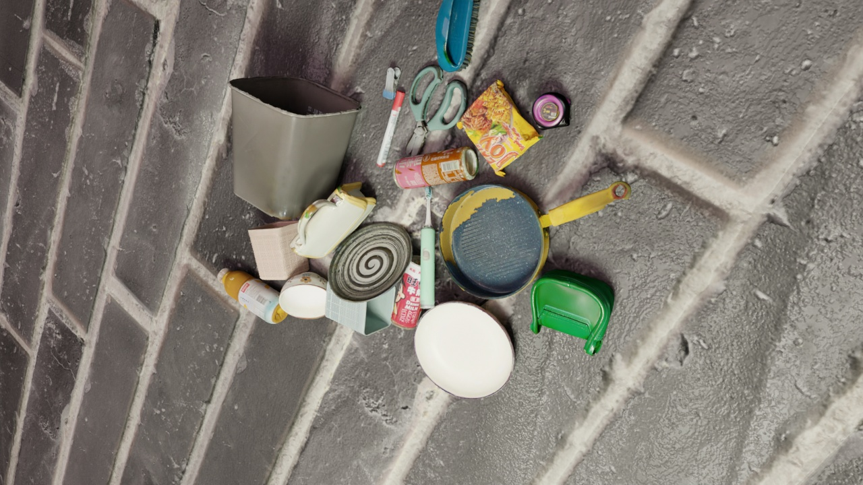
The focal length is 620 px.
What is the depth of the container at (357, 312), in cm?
121.3
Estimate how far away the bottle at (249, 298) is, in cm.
138.0
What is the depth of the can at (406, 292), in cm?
116.2
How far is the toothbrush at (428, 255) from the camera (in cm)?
111.1
